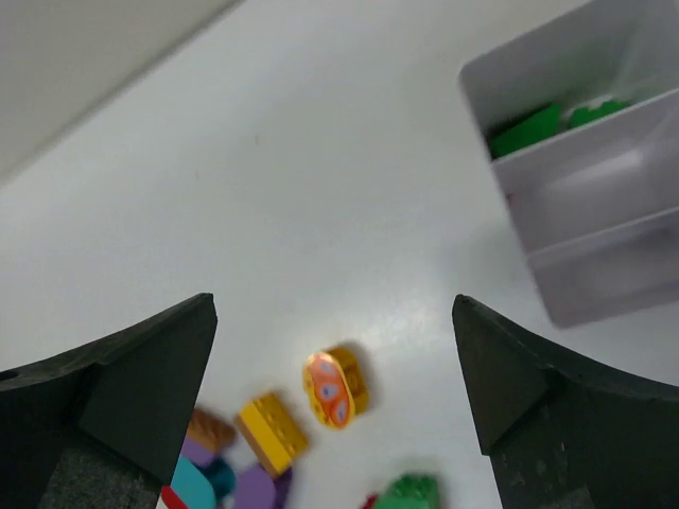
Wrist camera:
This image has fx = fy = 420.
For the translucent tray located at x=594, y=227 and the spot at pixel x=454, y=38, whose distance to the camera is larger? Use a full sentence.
For the translucent tray located at x=594, y=227 versus the spot at pixel x=454, y=38, the deeper object is the spot at pixel x=454, y=38.

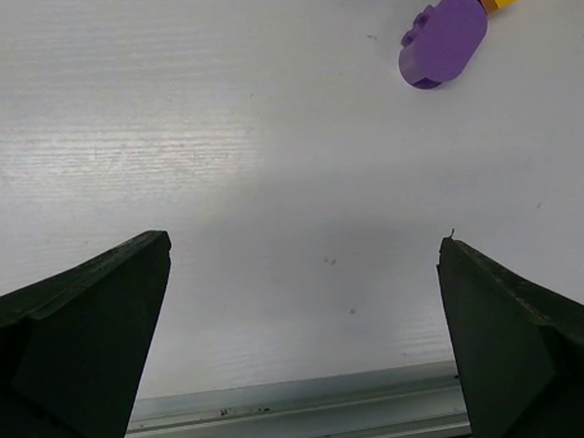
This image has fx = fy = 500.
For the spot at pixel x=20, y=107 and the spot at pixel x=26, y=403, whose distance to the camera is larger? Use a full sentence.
For the spot at pixel x=20, y=107 versus the spot at pixel x=26, y=403, the deeper object is the spot at pixel x=20, y=107.

